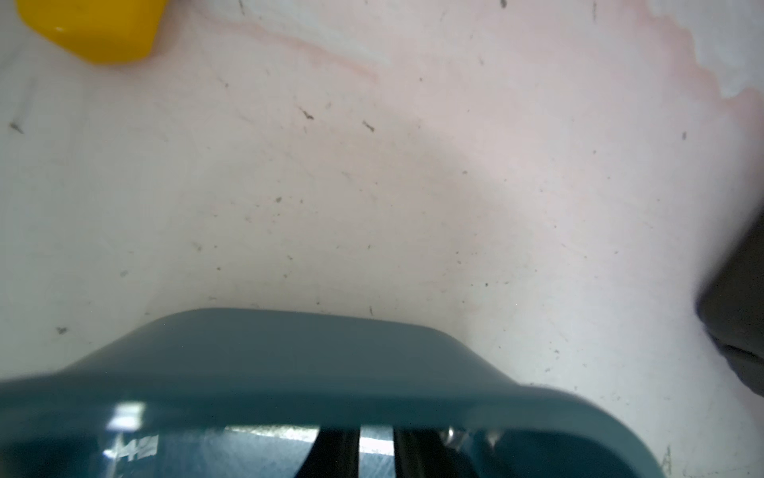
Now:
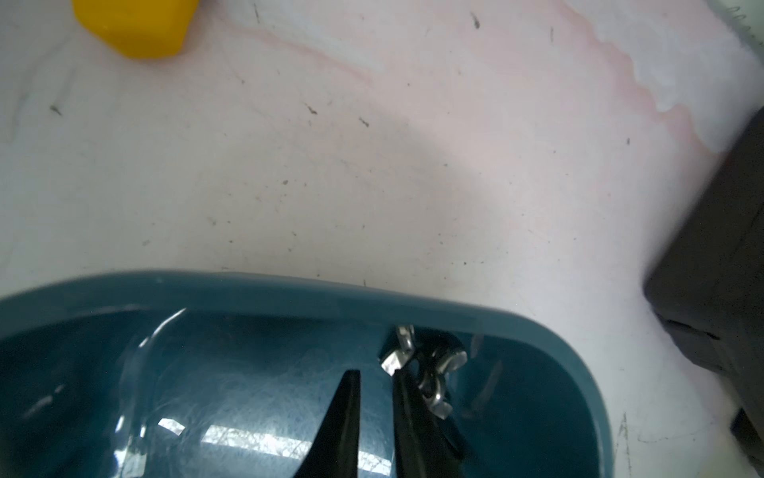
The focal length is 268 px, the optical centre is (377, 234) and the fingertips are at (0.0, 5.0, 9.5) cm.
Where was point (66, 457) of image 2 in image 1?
out of view
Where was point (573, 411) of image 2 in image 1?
out of view
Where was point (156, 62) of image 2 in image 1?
[126, 67]
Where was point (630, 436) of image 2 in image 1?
[675, 471]
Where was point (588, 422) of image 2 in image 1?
out of view
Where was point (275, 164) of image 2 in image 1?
[266, 179]
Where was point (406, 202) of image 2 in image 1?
[418, 217]
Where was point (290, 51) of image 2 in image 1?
[281, 47]
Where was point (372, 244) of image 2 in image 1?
[379, 266]
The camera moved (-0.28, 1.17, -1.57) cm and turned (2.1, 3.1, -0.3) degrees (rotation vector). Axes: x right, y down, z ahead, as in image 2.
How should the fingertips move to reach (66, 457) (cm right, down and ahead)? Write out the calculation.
In image 1: out of view, so can't triangulate
Depth ≈ 8.3 cm
Right of the camera ≈ -9.7 cm
Down from the camera ≈ 6.5 cm
From the fingertips = (right, down, depth) - fingertips = (-9.7, 6.5, 8.3) - (0.0, 5.0, 9.5) = (-9.7, 1.5, -1.2) cm
Would the fingertips close on that exact spot? no
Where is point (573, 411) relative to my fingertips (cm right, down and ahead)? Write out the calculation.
In image 1: out of view, so can't triangulate
Depth ≈ 7.8 cm
Right of the camera ≈ 5.8 cm
Down from the camera ≈ 4.9 cm
From the fingertips = (right, down, depth) - fingertips = (5.8, 4.9, 7.8) - (0.0, 5.0, 9.5) = (5.8, -0.1, -1.7) cm
Would the fingertips close on that exact spot? no
